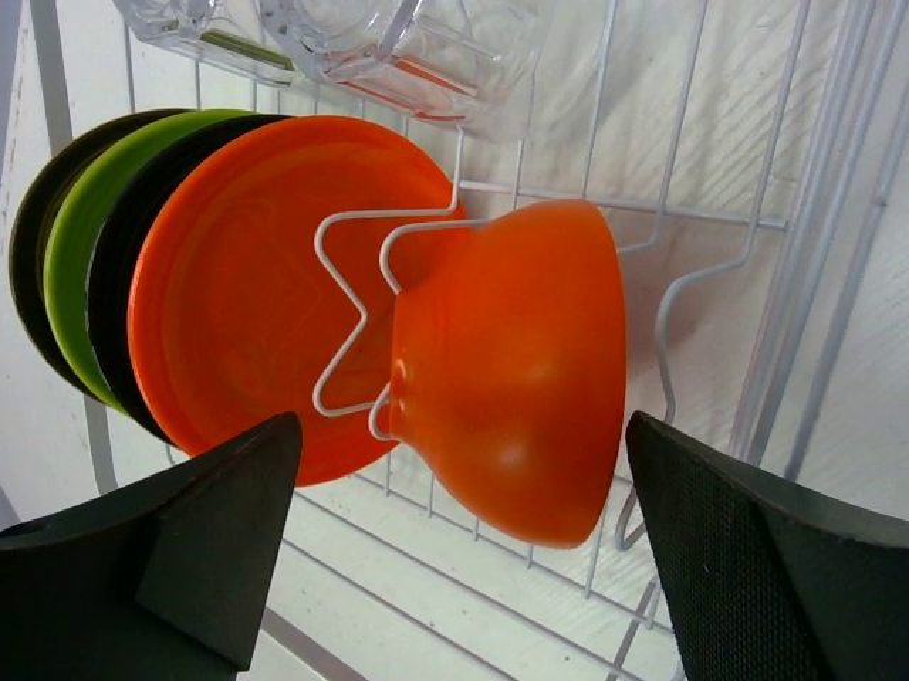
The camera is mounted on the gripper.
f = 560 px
Operator: Hit the orange plate @ [237, 315] sideways toward the nearest side edge of the frame. Which way is that, left or right?
Robot: left
Operator: Would a gripper nudging the lime green plate @ [93, 195] straight to the image's vertical midline push it right or left?
Robot: right
